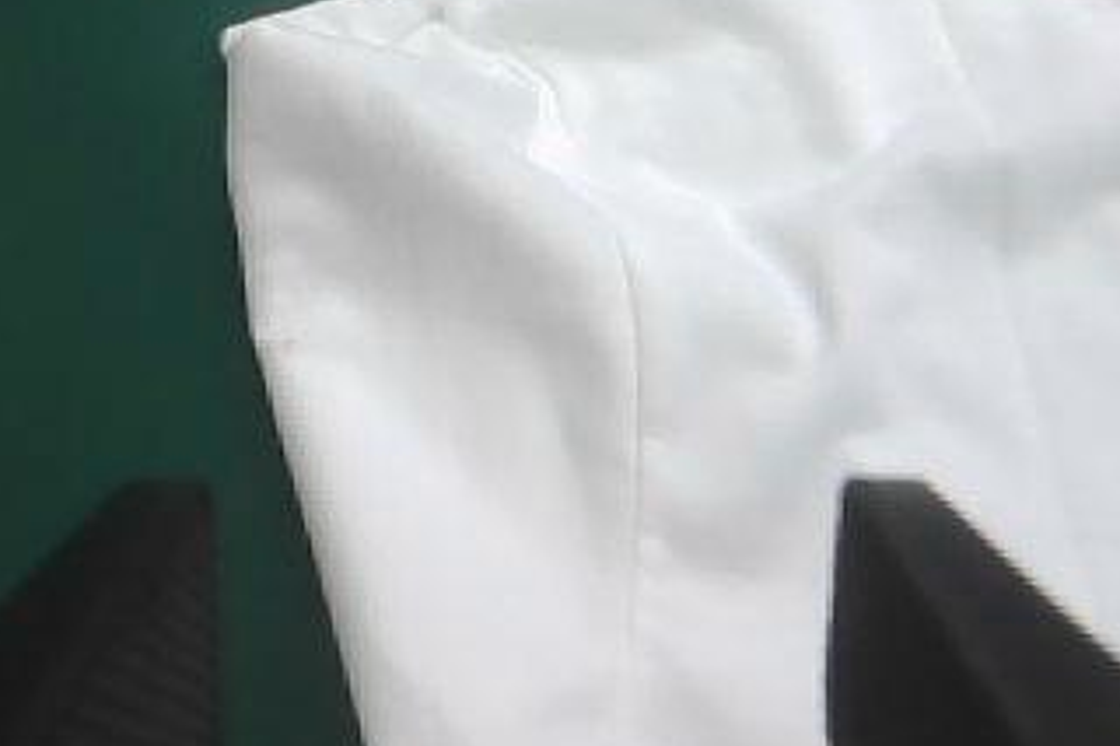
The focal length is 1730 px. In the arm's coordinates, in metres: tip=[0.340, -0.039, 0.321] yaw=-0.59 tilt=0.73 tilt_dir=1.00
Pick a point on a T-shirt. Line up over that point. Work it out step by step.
T-shirt: at (1111, 127)
Spot straight below the gripper: (567, 726)
Gap right in the picture ≈ 0.115 m
Gap up in the picture ≈ 0.112 m
Picture right, in the arm's axes = (cos(yaw), sin(yaw)) = (cos(-0.59), sin(-0.59)) = (0.831, -0.556)
Picture up, in the arm's axes = (-sin(yaw), cos(yaw)) = (0.556, 0.831)
Move = gap right × picture right + gap up × picture up = 0.115 × (0.831, -0.556) + 0.112 × (0.556, 0.831) = (0.158, 0.029) m
Goal = tip + move = (0.340, -0.039) + (0.158, 0.029) = (0.498, -0.010) m
Length of the move = √(0.158² + 0.029²) = 0.161 m
Lined up to begin with (within 0.02 m)? 0.161 ≥ 0.02, so no
